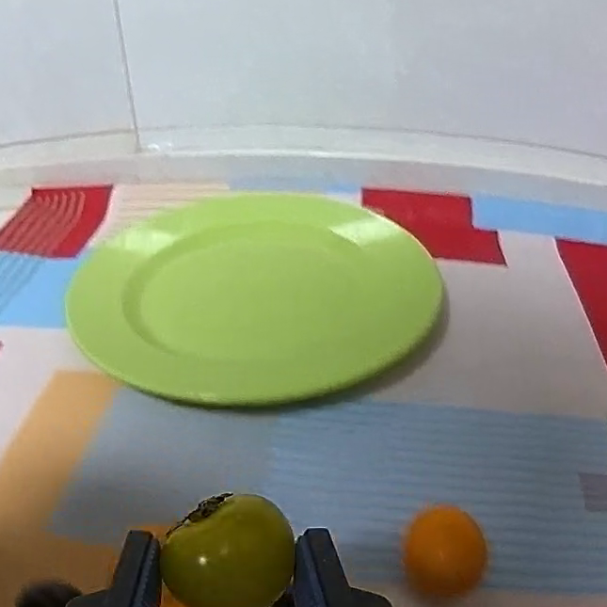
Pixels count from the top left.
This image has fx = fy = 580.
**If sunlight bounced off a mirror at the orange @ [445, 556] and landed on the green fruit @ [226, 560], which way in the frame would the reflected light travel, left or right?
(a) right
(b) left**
b

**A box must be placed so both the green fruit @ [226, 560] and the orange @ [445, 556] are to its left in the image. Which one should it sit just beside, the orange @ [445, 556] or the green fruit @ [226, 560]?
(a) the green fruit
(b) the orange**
b

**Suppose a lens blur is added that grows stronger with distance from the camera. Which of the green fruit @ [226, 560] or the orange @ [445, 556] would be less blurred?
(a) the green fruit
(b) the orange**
a

